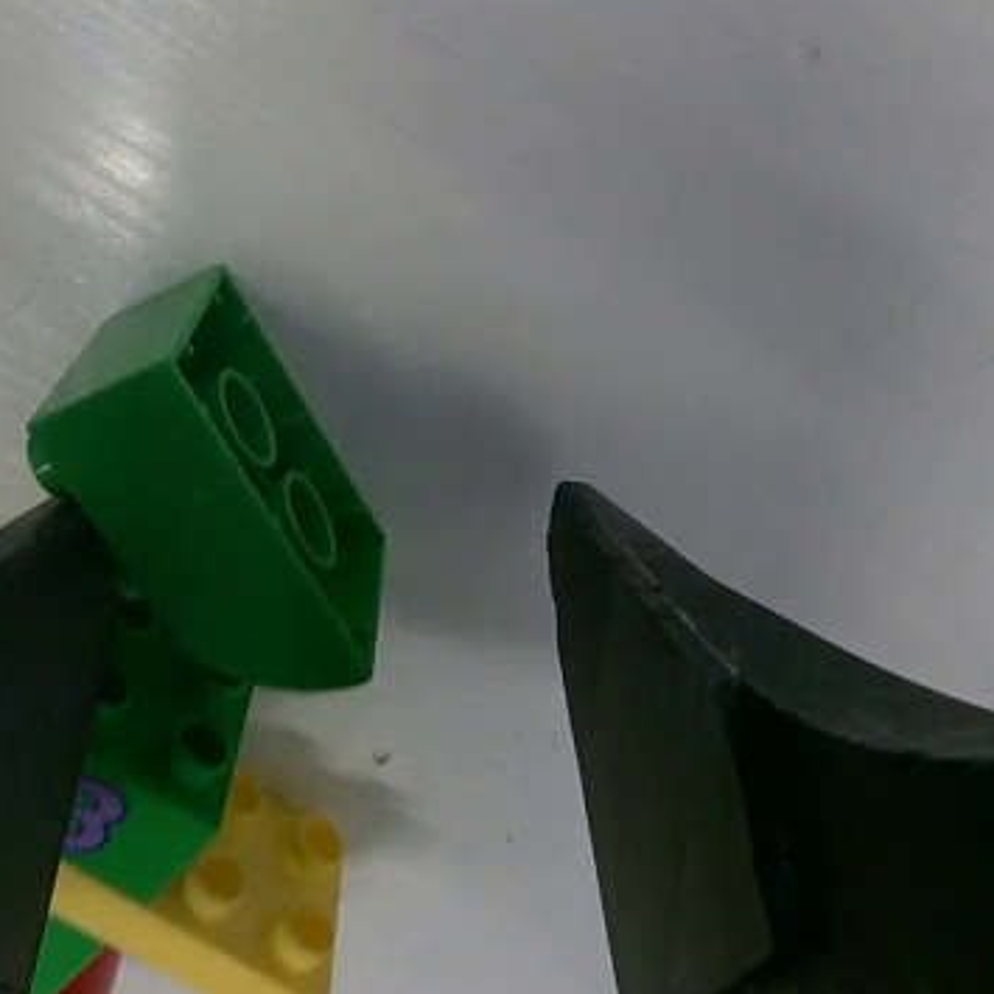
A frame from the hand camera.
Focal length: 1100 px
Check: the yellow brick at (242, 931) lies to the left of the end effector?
Yes.
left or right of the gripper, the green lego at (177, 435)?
left
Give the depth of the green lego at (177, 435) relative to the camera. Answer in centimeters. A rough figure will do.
12
